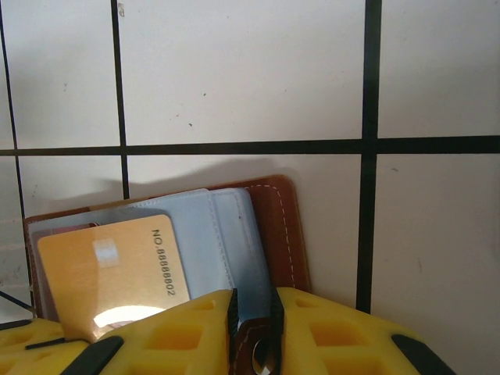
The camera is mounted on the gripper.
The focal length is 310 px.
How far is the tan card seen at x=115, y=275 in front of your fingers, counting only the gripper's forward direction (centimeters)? 1.9 cm.
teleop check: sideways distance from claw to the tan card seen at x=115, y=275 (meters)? Left: 0.052 m.
